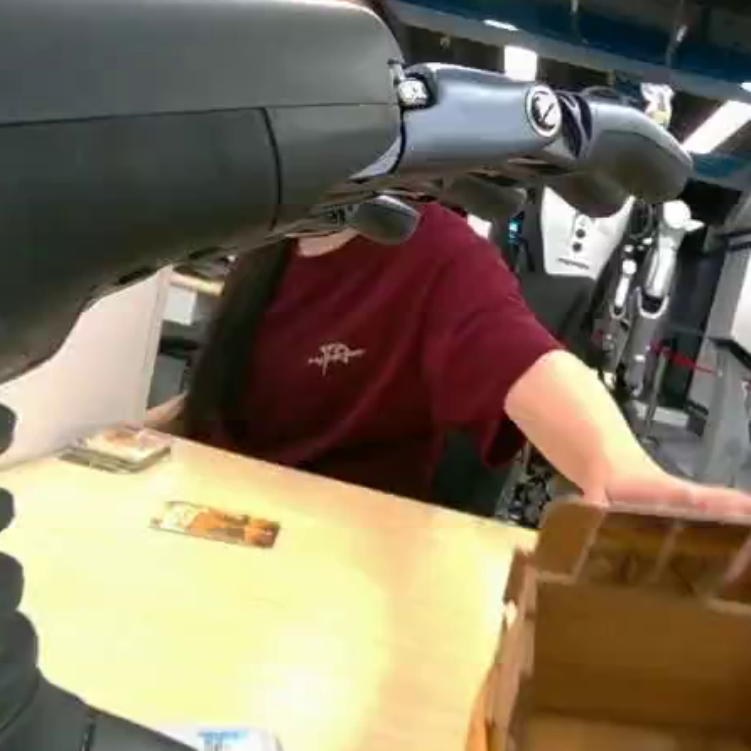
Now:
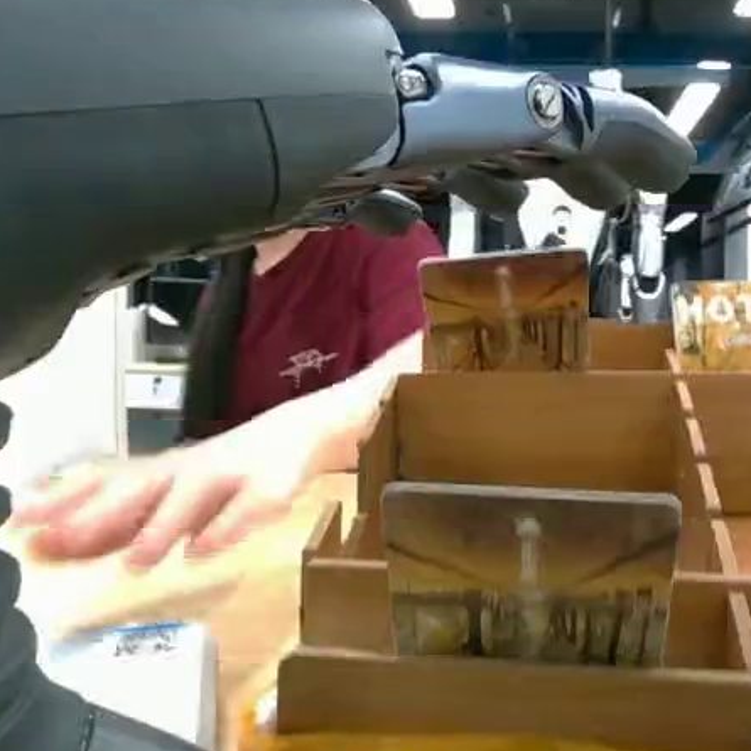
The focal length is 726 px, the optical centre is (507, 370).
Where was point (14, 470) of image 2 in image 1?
[43, 444]
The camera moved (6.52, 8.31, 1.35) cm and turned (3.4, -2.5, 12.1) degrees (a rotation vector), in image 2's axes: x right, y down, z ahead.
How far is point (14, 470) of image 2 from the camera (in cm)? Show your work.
Match in image 1: (43, 444)
Lens distortion: small
Without the rotation = (43, 444) rotated by (-3.4, 2.5, -12.1) degrees = (111, 576)
Shift in y = 576 - 470 = 106 px
Pixels from centre = 576 - 370 = 206 px
Depth = (focal length * move down - pixels from centre * move ahead) / shift = (726 * 8.31 - 206 * 1.35) / 106 = (6033.06 - 278.1) / 106 = 5754.96 / 106 = 54.3 cm
